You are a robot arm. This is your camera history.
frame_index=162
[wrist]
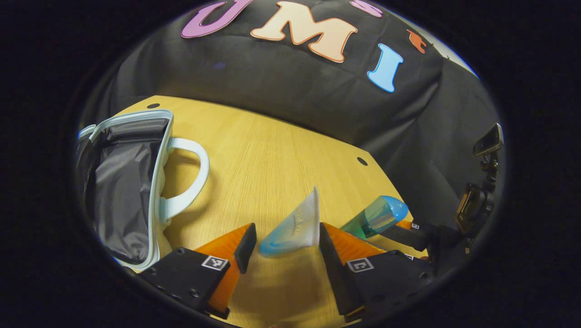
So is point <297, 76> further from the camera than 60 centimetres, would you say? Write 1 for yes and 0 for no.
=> 0
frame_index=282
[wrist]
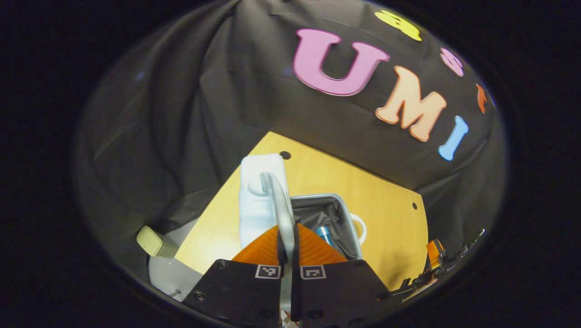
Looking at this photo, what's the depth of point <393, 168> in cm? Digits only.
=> 65.1
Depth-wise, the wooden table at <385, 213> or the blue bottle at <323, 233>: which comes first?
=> blue bottle
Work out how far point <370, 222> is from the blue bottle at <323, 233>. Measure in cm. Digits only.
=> 24.7
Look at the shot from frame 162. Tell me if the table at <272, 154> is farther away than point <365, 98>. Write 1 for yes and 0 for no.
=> 0
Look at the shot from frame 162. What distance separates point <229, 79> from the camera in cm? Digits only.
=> 39.6
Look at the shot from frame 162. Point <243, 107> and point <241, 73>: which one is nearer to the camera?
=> point <241, 73>
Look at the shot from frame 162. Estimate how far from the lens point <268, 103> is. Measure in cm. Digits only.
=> 48.9
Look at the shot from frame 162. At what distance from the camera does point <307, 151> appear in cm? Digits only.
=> 42.9
